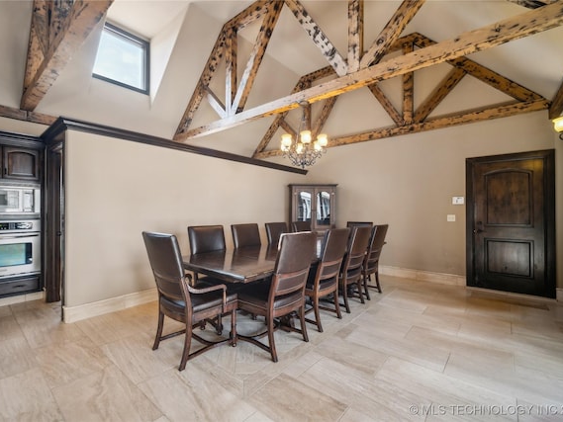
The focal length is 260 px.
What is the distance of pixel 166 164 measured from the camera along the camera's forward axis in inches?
154

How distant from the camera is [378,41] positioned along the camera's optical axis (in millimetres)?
2724

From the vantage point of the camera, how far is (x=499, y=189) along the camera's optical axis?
4.28 metres

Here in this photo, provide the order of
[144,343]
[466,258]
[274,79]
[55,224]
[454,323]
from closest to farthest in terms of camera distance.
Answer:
[144,343] → [454,323] → [55,224] → [466,258] → [274,79]

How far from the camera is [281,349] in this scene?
238 cm

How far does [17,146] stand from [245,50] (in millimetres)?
3729

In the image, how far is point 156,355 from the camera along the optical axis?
7.36 ft

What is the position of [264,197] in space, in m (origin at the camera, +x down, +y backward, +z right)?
(-0.30, -5.71, -0.38)

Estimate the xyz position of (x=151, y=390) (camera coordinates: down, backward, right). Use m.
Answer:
(1.25, -1.80, -0.90)

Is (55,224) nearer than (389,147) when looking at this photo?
Yes

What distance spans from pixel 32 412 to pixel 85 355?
0.67 metres

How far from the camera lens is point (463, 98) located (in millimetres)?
4495

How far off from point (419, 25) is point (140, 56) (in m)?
4.32

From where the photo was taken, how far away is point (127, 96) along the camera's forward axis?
13.4ft

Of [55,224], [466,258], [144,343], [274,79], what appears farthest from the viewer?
[274,79]

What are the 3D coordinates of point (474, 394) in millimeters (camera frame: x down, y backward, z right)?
(1261, -1849, 1318)

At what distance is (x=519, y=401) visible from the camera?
1.79 metres

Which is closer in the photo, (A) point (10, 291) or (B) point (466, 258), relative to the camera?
(A) point (10, 291)

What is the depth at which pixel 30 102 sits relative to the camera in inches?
126

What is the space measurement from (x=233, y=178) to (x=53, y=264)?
2989 millimetres

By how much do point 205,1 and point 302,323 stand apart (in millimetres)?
4359

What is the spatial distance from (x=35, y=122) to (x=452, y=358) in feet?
18.1

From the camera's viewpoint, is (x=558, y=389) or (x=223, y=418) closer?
(x=223, y=418)
